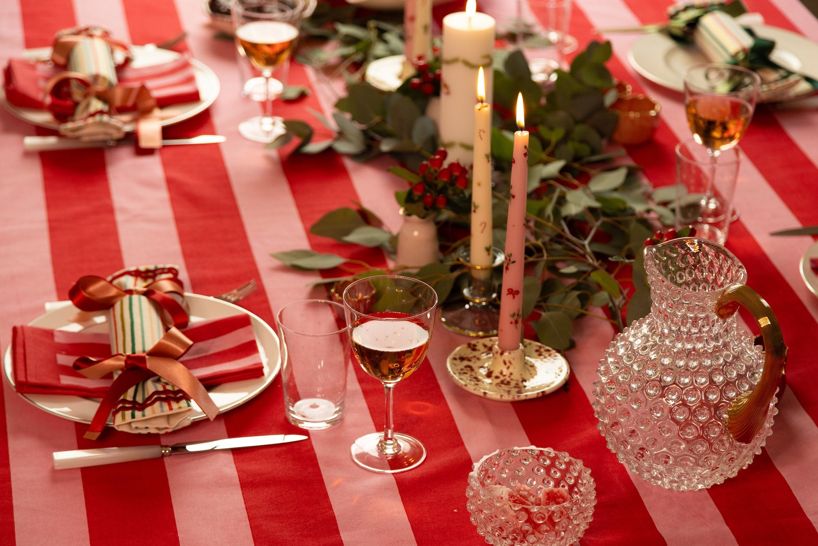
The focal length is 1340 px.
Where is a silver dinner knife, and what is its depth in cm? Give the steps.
Pixel: (162, 451)
Opposite edges: (54, 461), (304, 436)
Size in pixels = sqrt((304 - 54)**2 + (461 - 436)**2) = 251 px
Real size ~ 21.8 cm
Distance from the camera = focal length * real size / size in pixels = 1340 * 21.8 / 251 = 116.4 cm
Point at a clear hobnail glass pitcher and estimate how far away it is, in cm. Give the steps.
Pixel: (691, 372)
Opposite edges: (674, 488), (711, 242)
Size in pixels = sqrt((711 - 674)**2 + (488 - 242)**2) = 249 px
Real size ~ 20.0 cm
Distance from the camera = focal length * real size / size in pixels = 1340 * 20.0 / 249 = 107.6 cm
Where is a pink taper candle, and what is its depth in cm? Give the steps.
Pixel: (514, 240)
Opposite edges: (509, 348), (522, 95)
Size in pixels = sqrt((522 - 509)**2 + (348 - 95)**2) = 253 px
Real size ~ 22.7 cm
Distance from the camera = focal length * real size / size in pixels = 1340 * 22.7 / 253 = 120.2 cm
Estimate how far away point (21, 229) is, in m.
1.504
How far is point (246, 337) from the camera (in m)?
1.280
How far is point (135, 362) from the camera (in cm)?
119.8
